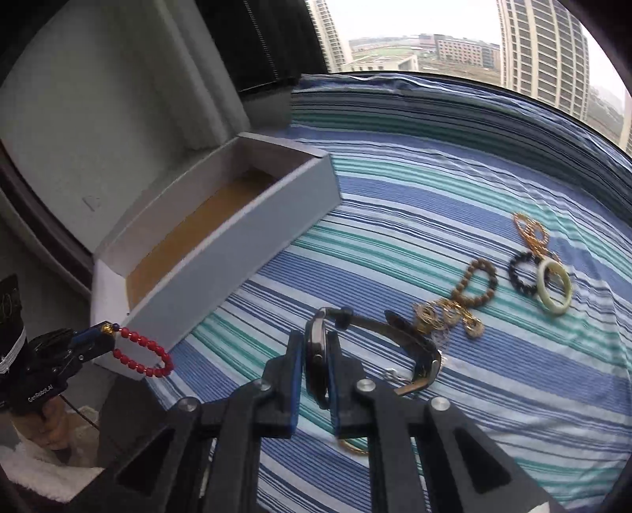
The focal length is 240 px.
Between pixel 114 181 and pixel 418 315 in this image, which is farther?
pixel 114 181

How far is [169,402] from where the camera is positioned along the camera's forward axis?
28.0 cm

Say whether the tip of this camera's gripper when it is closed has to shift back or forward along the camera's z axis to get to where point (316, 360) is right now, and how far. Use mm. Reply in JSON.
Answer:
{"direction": "back", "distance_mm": 30}

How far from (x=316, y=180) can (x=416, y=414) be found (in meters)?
0.338

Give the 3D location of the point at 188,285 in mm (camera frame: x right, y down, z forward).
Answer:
(-171, 20, 303)

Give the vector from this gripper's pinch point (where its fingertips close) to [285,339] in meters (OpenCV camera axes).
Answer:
(-0.036, 0.049, 0.169)

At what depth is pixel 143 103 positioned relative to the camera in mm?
637

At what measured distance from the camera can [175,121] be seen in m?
0.796

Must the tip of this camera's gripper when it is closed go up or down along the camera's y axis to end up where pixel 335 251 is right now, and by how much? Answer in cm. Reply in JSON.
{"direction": "up", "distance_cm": 6.6}

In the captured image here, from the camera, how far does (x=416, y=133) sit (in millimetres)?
480

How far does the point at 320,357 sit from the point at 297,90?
76.7 cm

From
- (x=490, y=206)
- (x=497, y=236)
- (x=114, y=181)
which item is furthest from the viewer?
(x=114, y=181)

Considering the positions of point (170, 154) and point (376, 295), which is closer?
point (376, 295)

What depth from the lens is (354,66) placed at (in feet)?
1.803

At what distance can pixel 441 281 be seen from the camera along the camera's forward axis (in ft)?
0.921

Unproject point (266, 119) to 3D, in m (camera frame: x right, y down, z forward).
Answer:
(-0.167, -0.541, 0.732)

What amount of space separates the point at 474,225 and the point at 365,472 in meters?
0.362

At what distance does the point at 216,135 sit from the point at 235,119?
96 millimetres

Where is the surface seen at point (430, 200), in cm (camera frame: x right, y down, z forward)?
(19.4, -11.8, 35.8)

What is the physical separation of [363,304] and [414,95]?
1.635 feet

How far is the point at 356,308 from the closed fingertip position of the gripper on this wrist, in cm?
17.4

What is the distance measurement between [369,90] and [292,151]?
1.045 ft

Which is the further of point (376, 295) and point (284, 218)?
point (284, 218)

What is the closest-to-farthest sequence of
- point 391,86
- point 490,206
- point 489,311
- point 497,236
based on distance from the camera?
point 489,311 → point 497,236 → point 490,206 → point 391,86

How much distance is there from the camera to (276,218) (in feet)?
1.116

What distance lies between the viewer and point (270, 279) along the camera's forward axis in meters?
0.357

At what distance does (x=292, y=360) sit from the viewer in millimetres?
87
